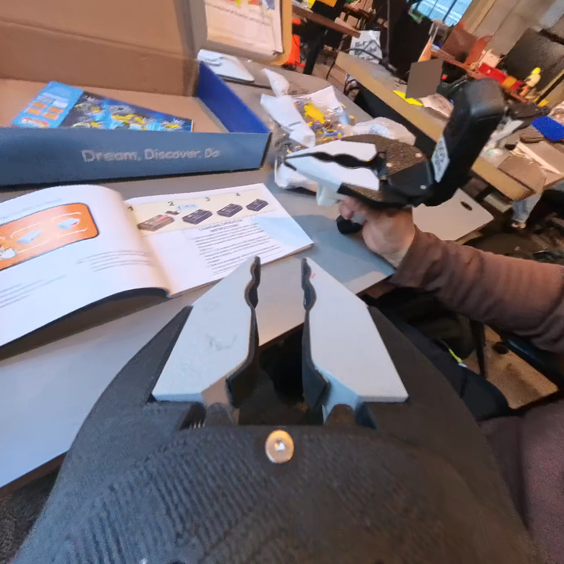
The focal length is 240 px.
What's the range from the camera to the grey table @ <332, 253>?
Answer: 33.2 cm
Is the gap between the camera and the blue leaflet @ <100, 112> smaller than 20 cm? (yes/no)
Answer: No
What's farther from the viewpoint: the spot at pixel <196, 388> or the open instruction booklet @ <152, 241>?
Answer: The open instruction booklet @ <152, 241>
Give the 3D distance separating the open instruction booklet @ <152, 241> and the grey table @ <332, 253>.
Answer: 22.2 cm
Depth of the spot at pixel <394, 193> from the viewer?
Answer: 25.2 cm
